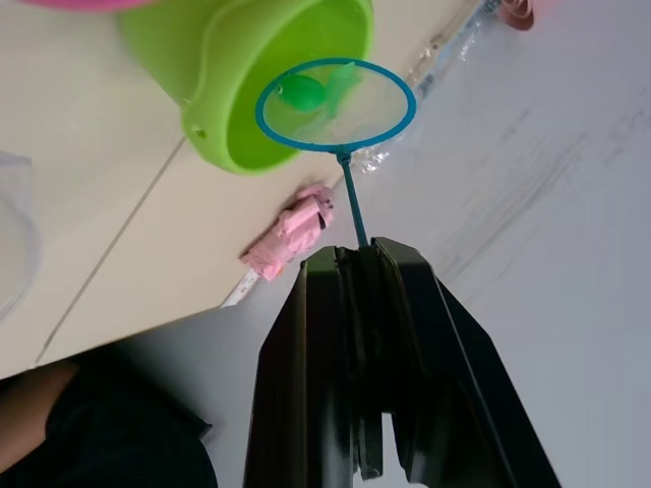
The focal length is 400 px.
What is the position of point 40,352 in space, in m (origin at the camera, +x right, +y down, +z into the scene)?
(-0.285, 0.110, 0.391)

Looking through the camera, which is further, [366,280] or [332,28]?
[332,28]

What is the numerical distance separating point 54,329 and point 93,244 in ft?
0.393

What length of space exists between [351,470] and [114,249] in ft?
1.161

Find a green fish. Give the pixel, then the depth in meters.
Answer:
(301, 94), 0.172 meters

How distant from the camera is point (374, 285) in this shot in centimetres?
7.4

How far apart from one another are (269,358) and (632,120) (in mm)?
742

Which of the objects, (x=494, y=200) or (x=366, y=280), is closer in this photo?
(x=366, y=280)

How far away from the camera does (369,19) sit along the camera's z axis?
0.204 m

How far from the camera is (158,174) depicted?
323 mm

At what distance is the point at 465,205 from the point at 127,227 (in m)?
0.531

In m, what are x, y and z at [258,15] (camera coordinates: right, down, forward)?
(-0.027, -0.089, 0.156)

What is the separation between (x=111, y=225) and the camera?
0.326 m

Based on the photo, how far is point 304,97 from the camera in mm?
173

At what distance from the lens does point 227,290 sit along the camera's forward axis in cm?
71.0

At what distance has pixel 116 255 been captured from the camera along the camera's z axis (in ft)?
1.193

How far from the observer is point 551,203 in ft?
2.092

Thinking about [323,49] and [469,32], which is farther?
[469,32]
